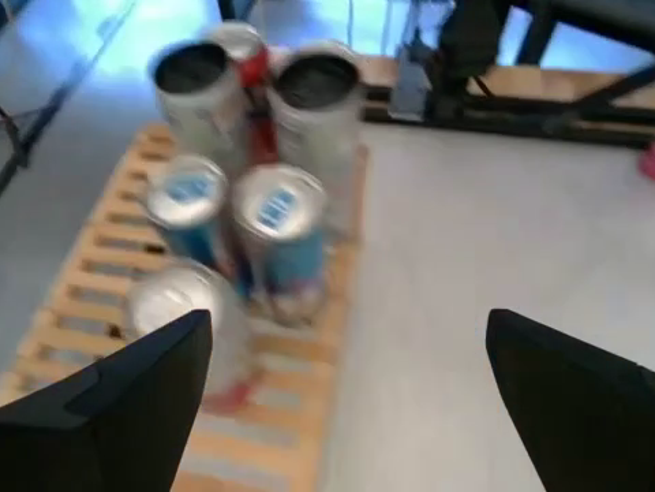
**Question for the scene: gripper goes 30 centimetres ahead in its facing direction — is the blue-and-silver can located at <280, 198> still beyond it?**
Nope.

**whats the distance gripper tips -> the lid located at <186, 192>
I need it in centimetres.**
About 17.4 centimetres.

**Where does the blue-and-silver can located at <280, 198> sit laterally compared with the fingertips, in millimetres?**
Left by 24 millimetres.

